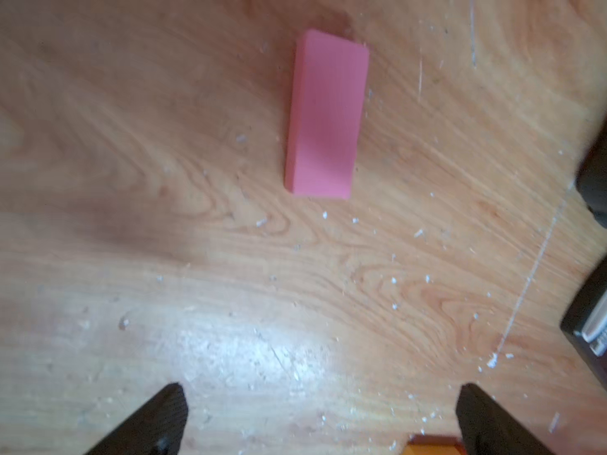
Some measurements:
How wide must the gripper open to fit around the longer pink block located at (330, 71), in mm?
The longer pink block located at (330, 71): about 31mm.

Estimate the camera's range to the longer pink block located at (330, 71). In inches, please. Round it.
4in or so.

